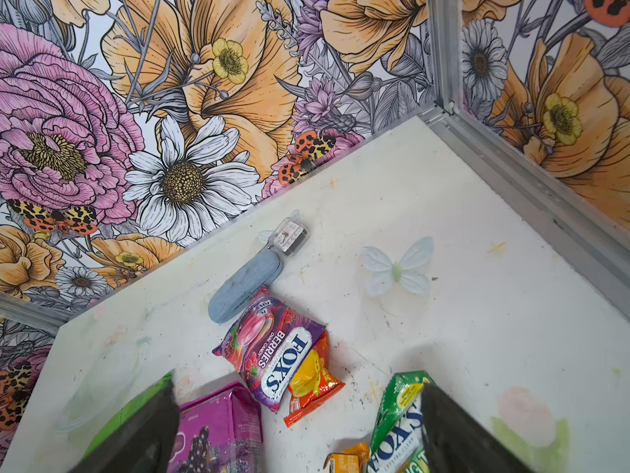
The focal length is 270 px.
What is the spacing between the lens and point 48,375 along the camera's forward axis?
63.4cm

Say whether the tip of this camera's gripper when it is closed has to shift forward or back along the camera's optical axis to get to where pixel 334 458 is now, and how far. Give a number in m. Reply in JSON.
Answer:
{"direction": "forward", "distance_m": 0.187}

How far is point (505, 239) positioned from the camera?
1.160ft

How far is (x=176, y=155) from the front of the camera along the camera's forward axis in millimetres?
538

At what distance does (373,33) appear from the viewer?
48.6 cm

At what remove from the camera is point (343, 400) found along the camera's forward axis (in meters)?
0.32

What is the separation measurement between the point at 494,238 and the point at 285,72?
1.379 feet

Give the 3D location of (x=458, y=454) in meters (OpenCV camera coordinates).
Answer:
(0.037, 0.053, 0.069)

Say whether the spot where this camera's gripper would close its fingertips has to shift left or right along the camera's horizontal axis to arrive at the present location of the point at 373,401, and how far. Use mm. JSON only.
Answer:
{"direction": "right", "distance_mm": 75}

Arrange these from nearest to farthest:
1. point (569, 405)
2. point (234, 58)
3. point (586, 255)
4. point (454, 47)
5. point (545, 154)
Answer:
1. point (569, 405)
2. point (586, 255)
3. point (545, 154)
4. point (234, 58)
5. point (454, 47)

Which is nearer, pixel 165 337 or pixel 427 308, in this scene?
pixel 427 308

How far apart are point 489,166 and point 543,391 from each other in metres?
0.30

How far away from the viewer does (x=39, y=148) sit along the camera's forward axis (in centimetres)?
47.0

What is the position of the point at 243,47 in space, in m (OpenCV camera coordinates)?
(-0.120, -0.292, 0.450)

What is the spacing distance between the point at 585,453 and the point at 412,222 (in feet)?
0.93

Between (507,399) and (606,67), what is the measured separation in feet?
1.08

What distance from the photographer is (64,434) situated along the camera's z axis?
1.624ft

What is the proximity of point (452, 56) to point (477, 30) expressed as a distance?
6.5 cm

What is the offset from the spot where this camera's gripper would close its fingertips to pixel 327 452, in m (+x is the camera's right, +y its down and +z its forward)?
(0.021, 0.182, 0.209)

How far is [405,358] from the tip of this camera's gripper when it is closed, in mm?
272

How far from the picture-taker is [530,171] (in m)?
0.43

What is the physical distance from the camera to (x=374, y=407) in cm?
30.7

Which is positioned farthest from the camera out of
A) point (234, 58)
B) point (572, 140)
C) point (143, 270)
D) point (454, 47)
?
point (143, 270)

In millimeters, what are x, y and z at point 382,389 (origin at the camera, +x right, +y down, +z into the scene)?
(80, 172, 315)

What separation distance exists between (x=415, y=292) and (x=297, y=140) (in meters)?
0.38

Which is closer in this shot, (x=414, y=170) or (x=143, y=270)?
(x=414, y=170)
